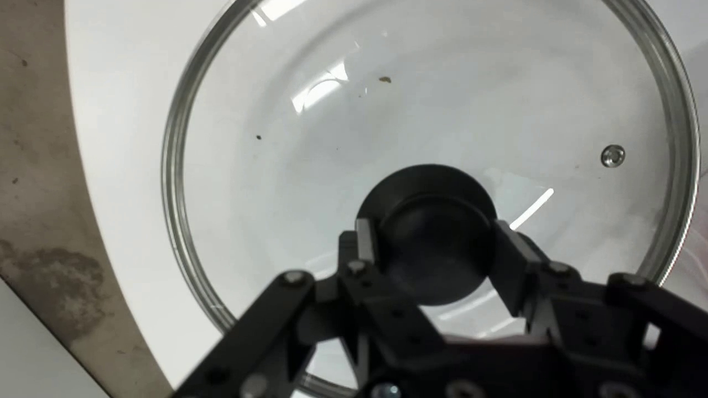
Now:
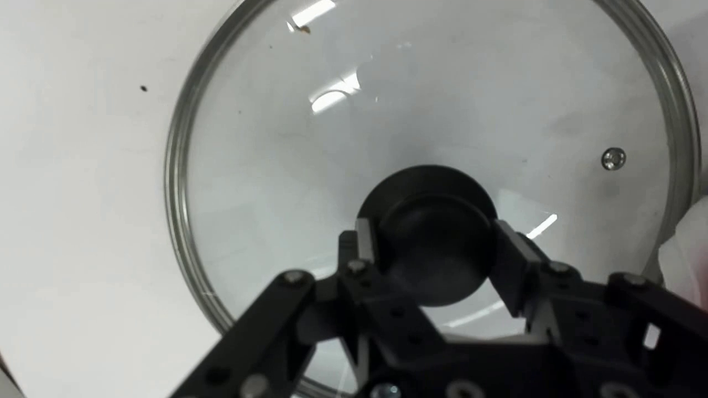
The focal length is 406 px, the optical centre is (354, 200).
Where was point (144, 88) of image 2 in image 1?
[259, 136]
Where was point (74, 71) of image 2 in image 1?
[205, 128]
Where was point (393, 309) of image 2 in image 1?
on the gripper
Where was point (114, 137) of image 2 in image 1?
[237, 176]
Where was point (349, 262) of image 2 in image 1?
on the gripper
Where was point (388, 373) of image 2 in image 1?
on the gripper
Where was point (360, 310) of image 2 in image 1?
on the gripper
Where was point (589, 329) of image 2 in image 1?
on the gripper
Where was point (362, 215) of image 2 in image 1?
on the gripper
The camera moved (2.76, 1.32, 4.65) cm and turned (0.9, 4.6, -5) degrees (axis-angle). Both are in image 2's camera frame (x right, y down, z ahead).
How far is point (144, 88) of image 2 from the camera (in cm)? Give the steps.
Same point in image 1: (259, 136)
Lens distortion: small
Without the rotation = (259, 136) rotated by (-0.9, -4.6, 5) degrees = (230, 132)
Shift in x = 230 − 144 = 86 px
Pixels from centre = 230 − 354 = -124 px
Depth = (focal length × move right − pixels from centre × move ahead) / shift = (406 × 2.76 − (-124) × 4.65) / 86 = (1120.56 − (-576.6)) / 86 = 1697.16 / 86 = 19.7 cm
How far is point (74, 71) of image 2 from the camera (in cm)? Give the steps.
Same point in image 1: (205, 128)
Lens distortion: small
Without the rotation = (205, 128) rotated by (-0.9, -4.6, 5) degrees = (174, 118)
Shift in x = 174 − 74 = 100 px
Pixels from centre = 174 − 354 = -180 px
Depth = (focal length × move right − pixels from centre × move ahead) / shift = (406 × 2.76 − (-180) × 4.65) / 100 = (1120.56 − (-837)) / 100 = 1957.56 / 100 = 19.6 cm
